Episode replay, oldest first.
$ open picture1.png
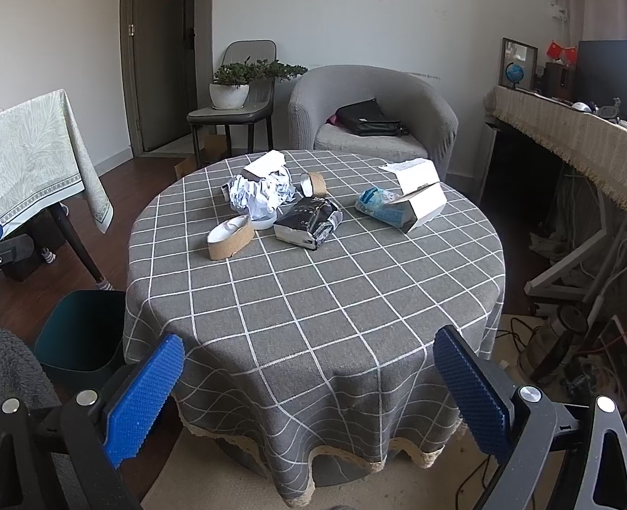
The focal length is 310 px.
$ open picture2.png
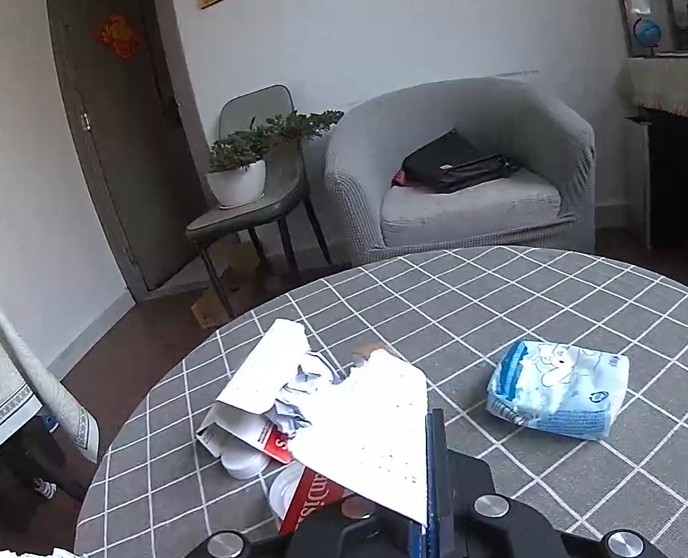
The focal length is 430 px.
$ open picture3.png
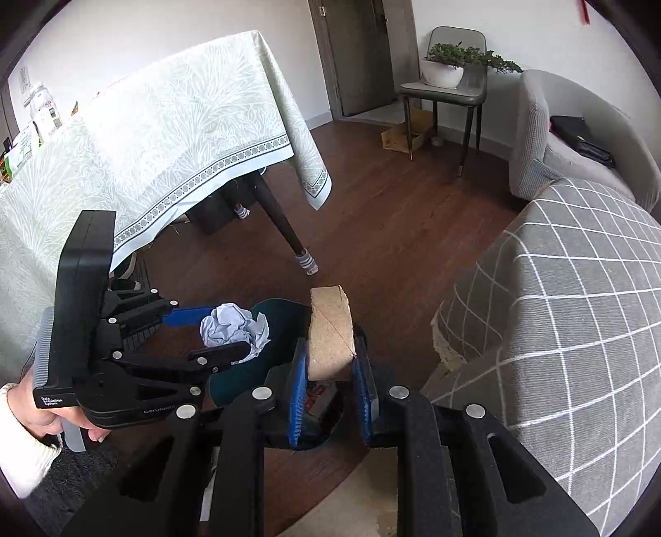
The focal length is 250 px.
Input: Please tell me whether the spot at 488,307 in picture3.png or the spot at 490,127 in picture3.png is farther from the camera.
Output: Looks like the spot at 490,127 in picture3.png.
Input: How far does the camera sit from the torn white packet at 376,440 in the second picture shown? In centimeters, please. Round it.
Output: That's 9 cm.
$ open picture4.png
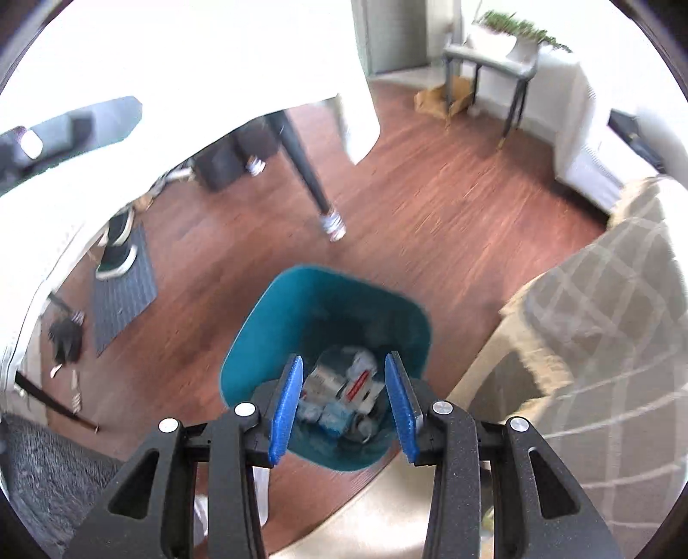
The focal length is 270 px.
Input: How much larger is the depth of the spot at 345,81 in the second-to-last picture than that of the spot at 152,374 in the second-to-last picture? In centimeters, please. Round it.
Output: Looks like 164 cm.
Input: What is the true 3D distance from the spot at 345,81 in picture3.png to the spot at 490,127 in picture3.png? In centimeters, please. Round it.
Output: Just about 137 cm.
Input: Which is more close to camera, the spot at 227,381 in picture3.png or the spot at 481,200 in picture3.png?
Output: The spot at 227,381 in picture3.png.
